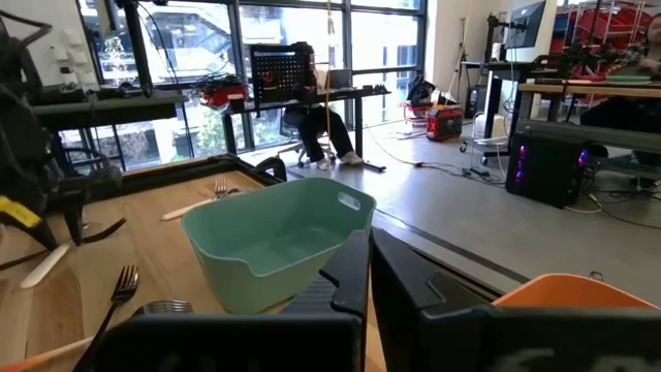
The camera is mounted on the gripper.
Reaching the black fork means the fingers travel 261 millimetres to the left, 191 millimetres down and 236 millimetres forward.
